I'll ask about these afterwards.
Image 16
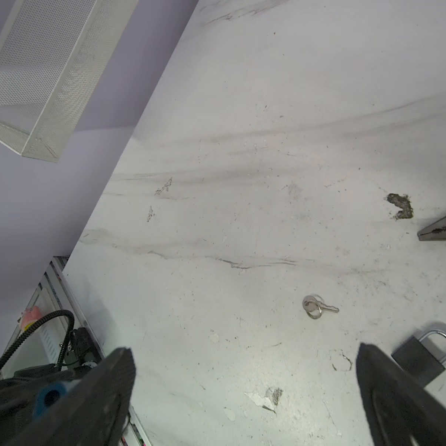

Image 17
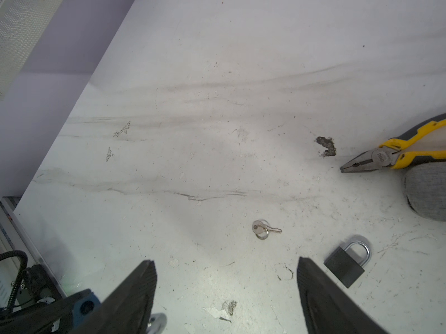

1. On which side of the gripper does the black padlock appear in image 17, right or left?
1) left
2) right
2
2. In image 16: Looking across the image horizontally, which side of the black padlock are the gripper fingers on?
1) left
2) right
1
